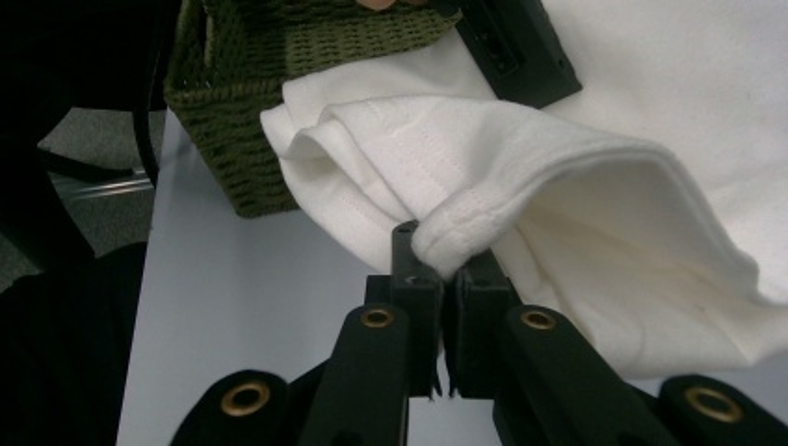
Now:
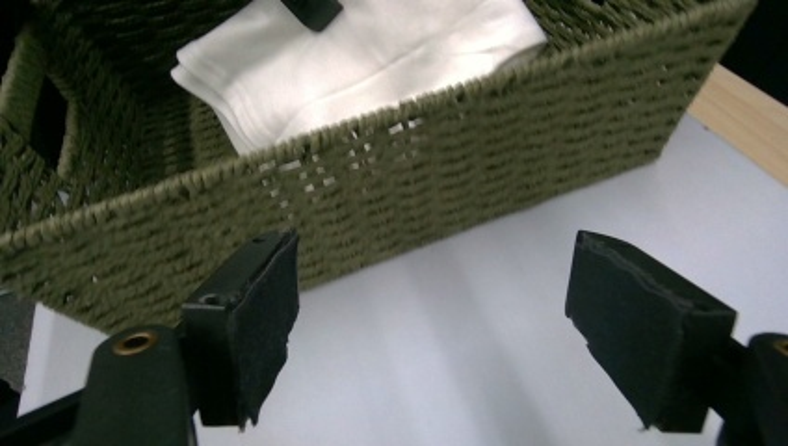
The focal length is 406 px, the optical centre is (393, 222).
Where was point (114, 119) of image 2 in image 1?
[232, 38]
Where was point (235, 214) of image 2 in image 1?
hidden
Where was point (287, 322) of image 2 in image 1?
on the gripper
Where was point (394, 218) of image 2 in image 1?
hidden
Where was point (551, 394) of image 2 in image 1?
hidden
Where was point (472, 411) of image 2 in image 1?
hidden
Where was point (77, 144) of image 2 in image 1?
[214, 48]
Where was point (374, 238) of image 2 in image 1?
hidden
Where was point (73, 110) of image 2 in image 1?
[211, 22]
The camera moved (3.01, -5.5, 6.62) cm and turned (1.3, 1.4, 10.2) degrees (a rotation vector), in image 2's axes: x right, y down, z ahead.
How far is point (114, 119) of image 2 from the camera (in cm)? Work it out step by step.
Match in image 1: (232, 38)
Lens distortion: small
Without the rotation = (232, 38) rotated by (-1.3, -1.4, -10.2) degrees = (193, 79)
Shift in x = 193 − 114 = 79 px
Pixels from centre = 193 − 393 = -200 px
Depth = (focal length × move right − pixels from centre × move ahead) / shift = (406 × 3.01 − (-200) × 6.62) / 79 = (1222.06 − (-1324)) / 79 = 2546.06 / 79 = 32.2 cm
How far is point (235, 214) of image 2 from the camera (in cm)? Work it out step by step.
Match in image 1: hidden, so can't triangulate
Depth by eye ≈ 19.1 cm
